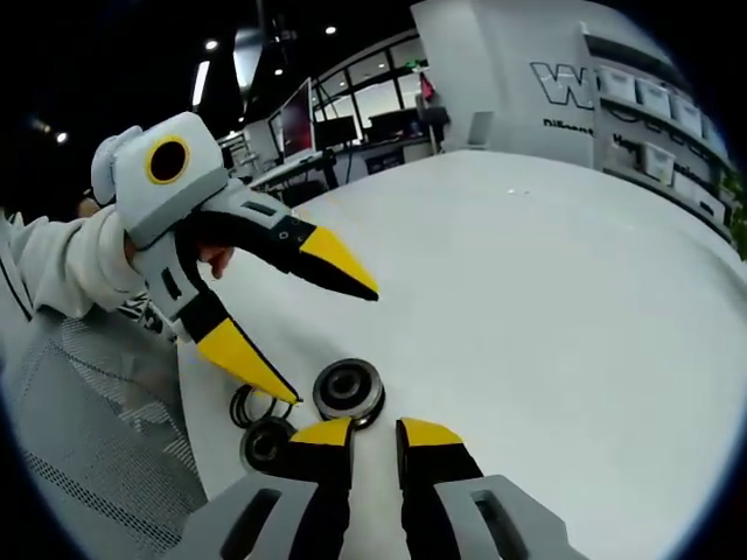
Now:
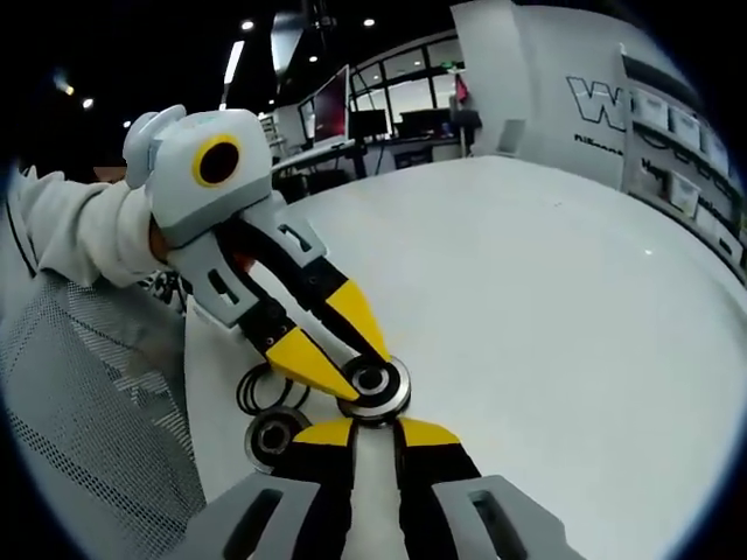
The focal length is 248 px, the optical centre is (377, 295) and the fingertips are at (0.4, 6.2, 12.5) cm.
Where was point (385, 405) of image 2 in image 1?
[358, 406]
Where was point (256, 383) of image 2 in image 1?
[246, 399]
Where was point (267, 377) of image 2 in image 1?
[254, 392]
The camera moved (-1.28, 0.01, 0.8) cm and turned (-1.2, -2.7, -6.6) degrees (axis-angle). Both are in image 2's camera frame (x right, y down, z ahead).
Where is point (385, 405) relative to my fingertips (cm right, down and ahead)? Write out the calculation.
Same point in image 1: (358, 406)
Lens distortion: too large to triangulate
Depth by eye ≈ 11.7 cm
Right of the camera ≈ 0.4 cm
Down from the camera ≈ 5.6 cm
Offset = (right, down, depth) - fingertips = (0.4, 5.6, 11.7) - (0.4, 6.2, 12.5) = (0.0, -0.6, -0.8) cm
Between the fingers? yes
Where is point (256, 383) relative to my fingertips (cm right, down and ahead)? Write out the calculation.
Same point in image 1: (246, 399)
Lens distortion: too large to triangulate
Depth by eye ≈ 15.6 cm
Right of the camera ≈ -8.8 cm
Down from the camera ≈ 6.4 cm
Offset = (right, down, depth) - fingertips = (-8.8, 6.4, 15.6) - (0.4, 6.2, 12.5) = (-9.2, 0.2, 3.1) cm
Between the fingers? no
